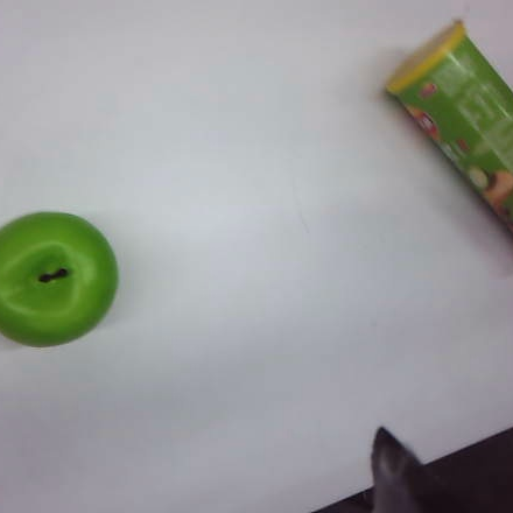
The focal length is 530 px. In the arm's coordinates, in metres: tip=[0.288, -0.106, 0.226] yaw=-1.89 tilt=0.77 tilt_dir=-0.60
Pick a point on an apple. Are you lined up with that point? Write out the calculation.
Apple: at (47, 279)
Where the gripper would land if it went straight down: (92, 377)
Error right in the picture ≈ -0.032 m
Error up in the picture ≈ 0.056 m
Picture right, in the arm's axes = (cos(yaw), sin(yaw)) = (cos(-1.89), sin(-1.89)) = (-0.314, -0.949)
Picture up, in the arm's axes = (-sin(yaw), cos(yaw)) = (0.949, -0.314)
Move = error right · picture right + error up · picture up = -0.032 · (-0.314, -0.949) + 0.056 · (0.949, -0.314) = (0.063, 0.013) m
Goal = tip + move = (0.288, -0.106) + (0.063, 0.013) = (0.351, -0.093) m
Distance to move = √(0.063² + 0.013²) = 0.064 m
Lined up (within 0.02 m)? 0.064 ≥ 0.02, so no
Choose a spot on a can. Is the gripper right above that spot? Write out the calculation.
Can: at (494, 146)
Where the gripper would land if it went straight down: (92, 377)
Error right in the picture ≈ 0.284 m
Error up in the picture ≈ 0.179 m
Picture right, in the arm's axes = (cos(yaw), sin(yaw)) = (cos(-1.89), sin(-1.89)) = (-0.314, -0.949)
Picture up, in the arm's axes = (-sin(yaw), cos(yaw)) = (0.949, -0.314)
Move = error right · picture right + error up · picture up = 0.284 · (-0.314, -0.949) + 0.179 · (0.949, -0.314) = (0.081, -0.326) m
Goal = tip + move = (0.288, -0.106) + (0.081, -0.326) = (0.369, -0.432) m
Distance to move = √(0.081² + (-0.326)²) = 0.336 m
Lined up (within 0.02 m)? 0.336 ≥ 0.02, so no
